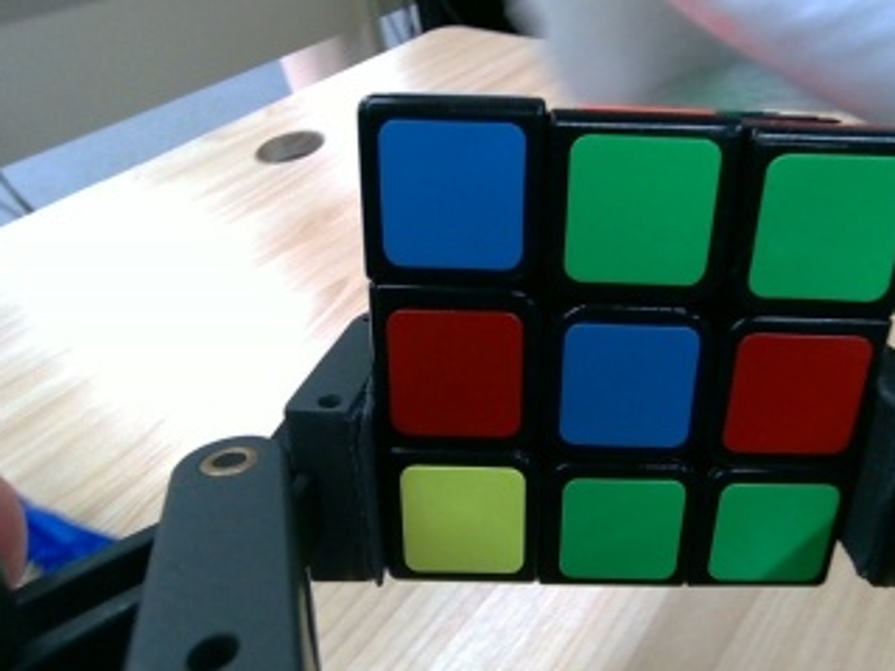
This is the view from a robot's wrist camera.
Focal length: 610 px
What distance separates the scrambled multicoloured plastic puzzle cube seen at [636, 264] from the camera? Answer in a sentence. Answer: Its depth is about 2.8in.
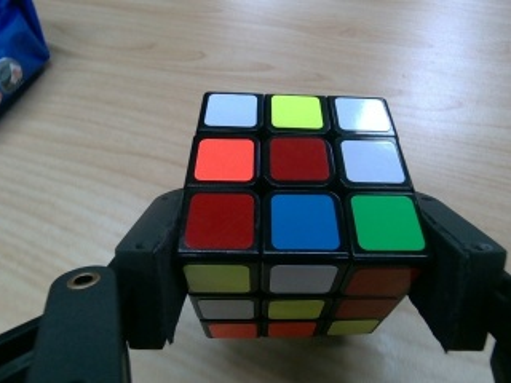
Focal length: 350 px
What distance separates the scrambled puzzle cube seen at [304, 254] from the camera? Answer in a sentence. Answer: Its depth is about 2.7in.
